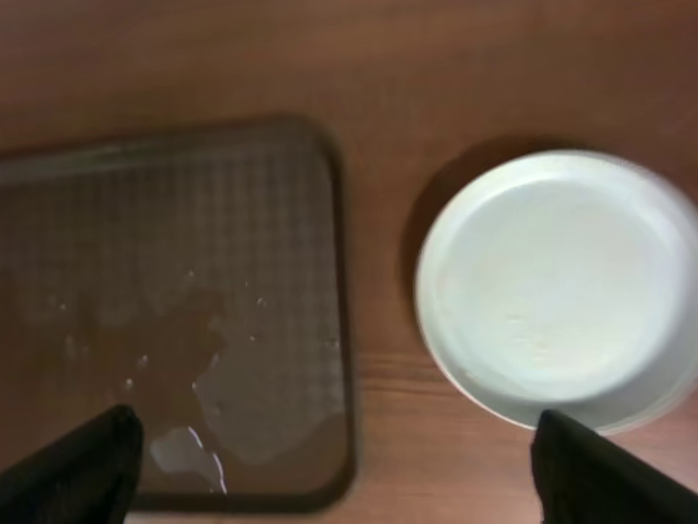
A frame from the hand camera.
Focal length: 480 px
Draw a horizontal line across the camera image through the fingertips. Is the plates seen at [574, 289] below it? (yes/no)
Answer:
No.
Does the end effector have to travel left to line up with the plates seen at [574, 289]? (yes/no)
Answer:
no
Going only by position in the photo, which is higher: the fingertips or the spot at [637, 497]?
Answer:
The fingertips.
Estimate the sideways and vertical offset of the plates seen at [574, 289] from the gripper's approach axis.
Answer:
Right by 16.8 centimeters, down by 9.1 centimeters.
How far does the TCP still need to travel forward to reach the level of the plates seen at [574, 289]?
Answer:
Roughly 22.7 centimeters.
